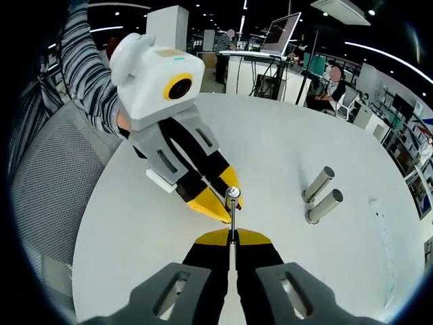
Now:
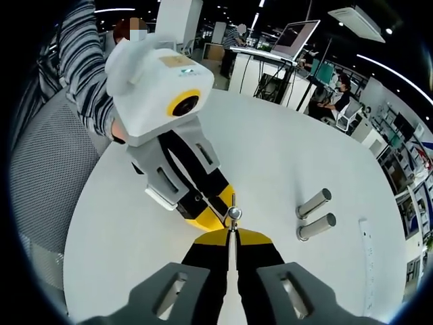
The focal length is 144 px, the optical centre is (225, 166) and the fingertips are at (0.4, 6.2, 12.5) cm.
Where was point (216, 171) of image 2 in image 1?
[216, 153]
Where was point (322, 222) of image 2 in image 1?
[329, 200]
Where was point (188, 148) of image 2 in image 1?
[187, 133]
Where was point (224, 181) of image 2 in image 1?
[225, 162]
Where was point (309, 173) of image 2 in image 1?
[311, 158]
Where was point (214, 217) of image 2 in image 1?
[214, 198]
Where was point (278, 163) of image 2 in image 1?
[278, 152]
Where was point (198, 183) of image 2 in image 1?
[198, 164]
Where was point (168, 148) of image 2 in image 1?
[168, 135]
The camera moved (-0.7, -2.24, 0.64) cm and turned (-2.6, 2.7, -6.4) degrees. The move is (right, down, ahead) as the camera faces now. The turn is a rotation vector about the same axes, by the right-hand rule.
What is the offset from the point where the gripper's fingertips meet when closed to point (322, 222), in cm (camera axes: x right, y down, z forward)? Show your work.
Match in image 1: (329, 200)
Lens distortion: too large to triangulate
Depth ≈ 13.9 cm
Right of the camera ≈ 12.2 cm
Down from the camera ≈ 7.1 cm
From the fingertips = (right, down, depth) - fingertips = (12.2, 7.1, 13.9) - (0.4, 6.2, 12.5) = (11.8, 0.9, 1.4) cm
Would closing now pinch that exact spot? no
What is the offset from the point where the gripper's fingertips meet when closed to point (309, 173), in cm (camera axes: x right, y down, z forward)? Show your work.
Match in image 1: (311, 158)
Lens distortion: large, but it has little effect on this depth
Without the rotation = (311, 158) rotated by (2.6, -2.7, 6.4) degrees = (303, 161)
Shift in y = 161 - 173 = -12 px
Pixels from centre = 161 - 166 = -5 px
Depth = (focal length * move down - pixels from centre * move ahead) / shift = (144 * (-2.24) - (-5) * 0.64) / (-12) = (-322.56 - (-3.2)) / (-12) = -319.36 / (-12) = 26.6 cm
Right of the camera ≈ 17.8 cm
Down from the camera ≈ 1.6 cm
From the fingertips = (right, down, depth) - fingertips = (17.8, 1.6, 26.6) - (0.4, 6.2, 12.5) = (17.4, -4.6, 14.1) cm
Would closing now pinch that exact spot? no
